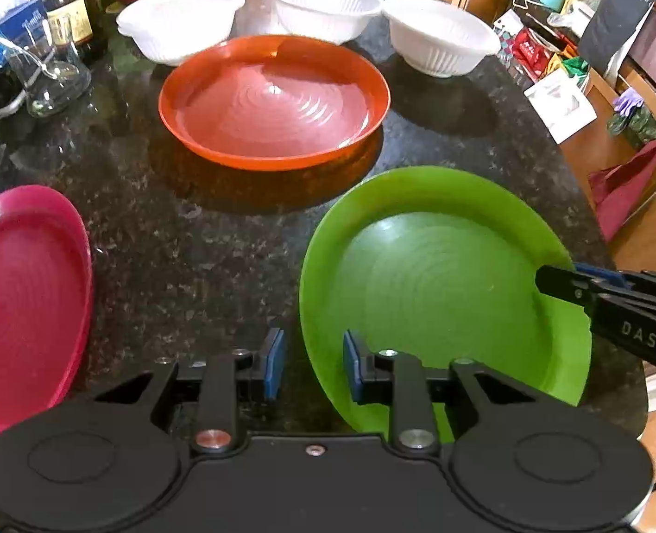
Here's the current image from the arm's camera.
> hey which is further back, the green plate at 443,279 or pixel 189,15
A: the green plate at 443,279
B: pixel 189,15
B: pixel 189,15
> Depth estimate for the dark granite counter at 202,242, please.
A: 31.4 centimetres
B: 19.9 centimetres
B: 19.9 centimetres
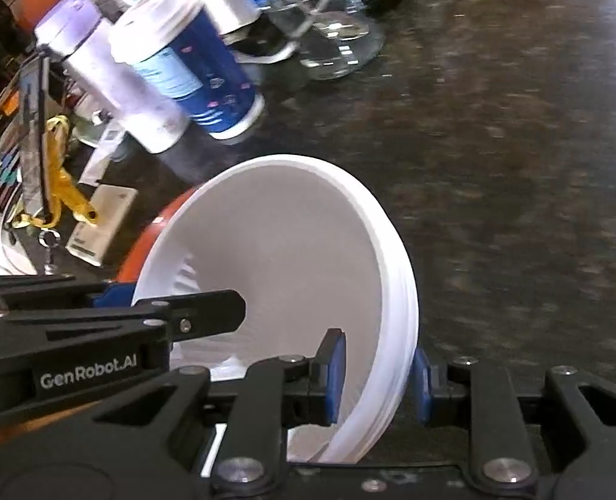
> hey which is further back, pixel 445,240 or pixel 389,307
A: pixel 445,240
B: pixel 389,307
A: pixel 445,240
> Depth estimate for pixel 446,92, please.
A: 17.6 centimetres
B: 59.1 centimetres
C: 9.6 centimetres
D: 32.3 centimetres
D: 32.3 centimetres
